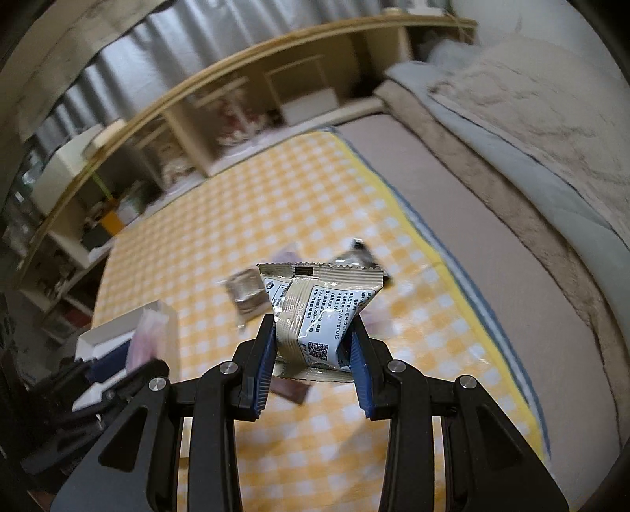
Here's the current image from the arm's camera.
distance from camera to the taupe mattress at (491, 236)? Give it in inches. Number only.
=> 12.4
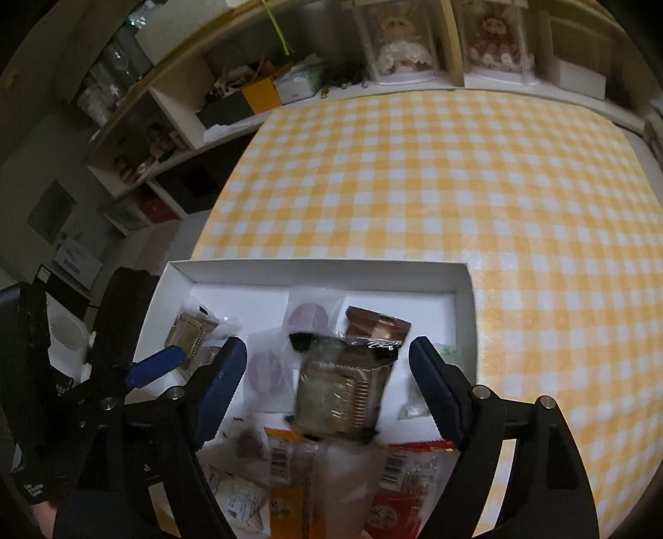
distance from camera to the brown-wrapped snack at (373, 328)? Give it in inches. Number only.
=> 8.0
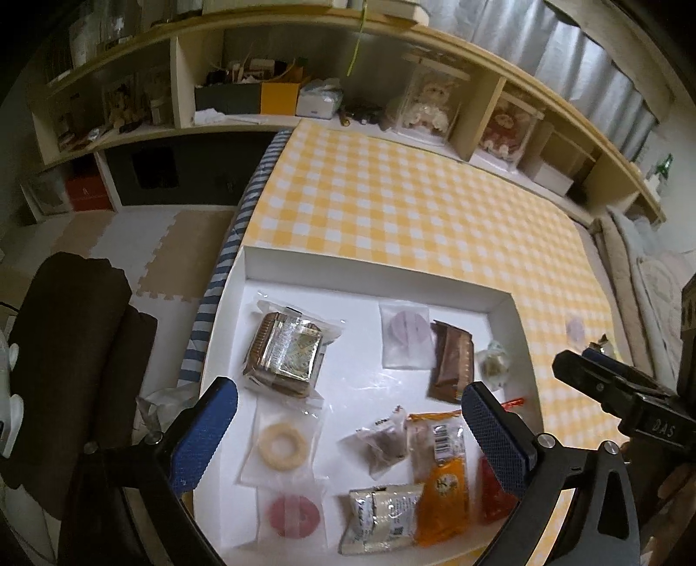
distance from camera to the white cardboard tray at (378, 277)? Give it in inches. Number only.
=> 10.7
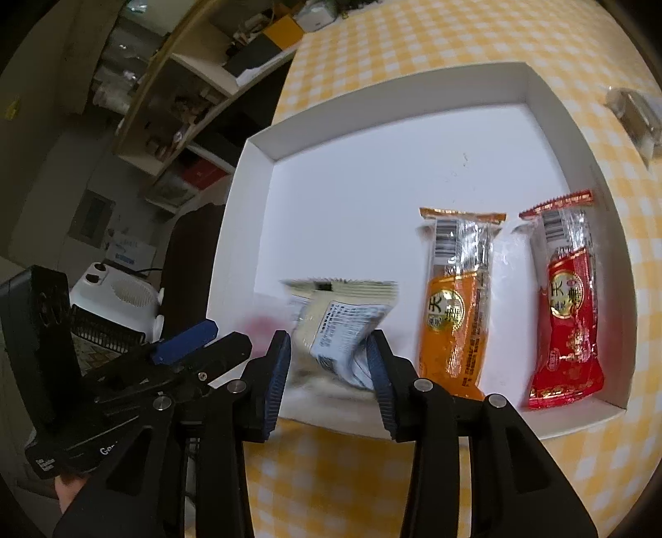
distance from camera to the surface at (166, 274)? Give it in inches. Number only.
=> 22.5
